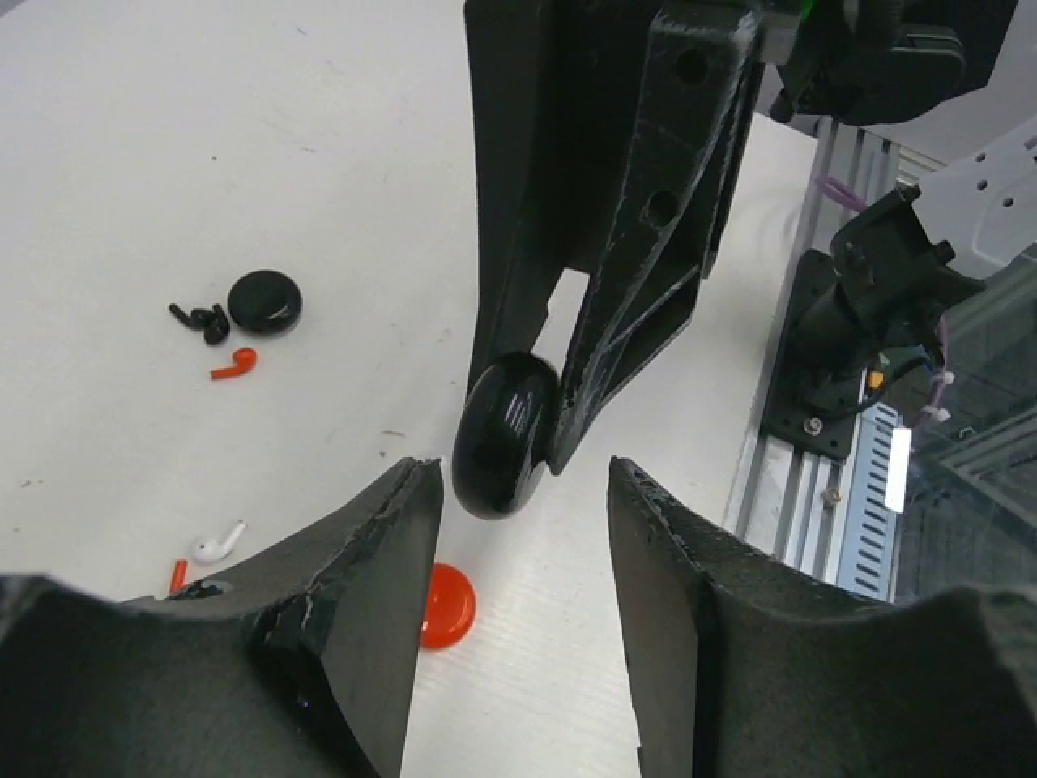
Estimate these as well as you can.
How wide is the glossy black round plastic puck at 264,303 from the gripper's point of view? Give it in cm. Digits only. 4.8
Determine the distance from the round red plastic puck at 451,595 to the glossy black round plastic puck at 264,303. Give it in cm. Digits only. 23.4
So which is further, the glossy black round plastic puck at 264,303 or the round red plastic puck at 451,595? glossy black round plastic puck
